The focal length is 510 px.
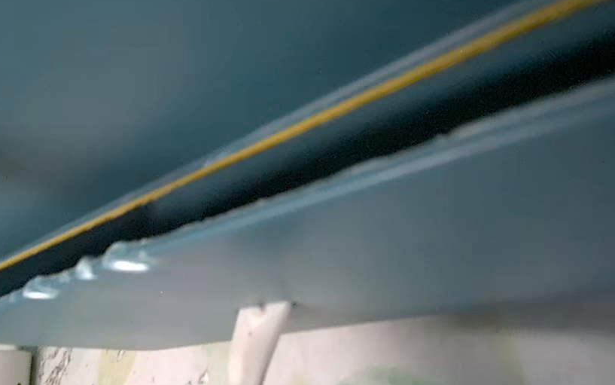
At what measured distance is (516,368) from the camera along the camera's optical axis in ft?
0.386

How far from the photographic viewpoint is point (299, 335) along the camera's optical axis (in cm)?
15.4

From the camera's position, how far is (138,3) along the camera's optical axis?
38mm

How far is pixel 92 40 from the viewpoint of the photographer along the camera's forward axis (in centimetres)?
4.1

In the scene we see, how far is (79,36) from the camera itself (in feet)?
0.131

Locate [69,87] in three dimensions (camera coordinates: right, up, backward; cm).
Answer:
(-2.3, 0.9, -4.5)

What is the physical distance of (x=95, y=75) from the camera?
44mm

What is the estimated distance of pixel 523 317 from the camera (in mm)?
118

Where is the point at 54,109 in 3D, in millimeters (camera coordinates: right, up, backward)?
(-26, 8, -48)

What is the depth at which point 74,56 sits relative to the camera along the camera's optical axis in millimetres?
42

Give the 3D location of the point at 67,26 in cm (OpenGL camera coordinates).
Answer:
(-2.0, 1.3, -3.9)

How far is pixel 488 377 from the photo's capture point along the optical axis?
0.397 ft
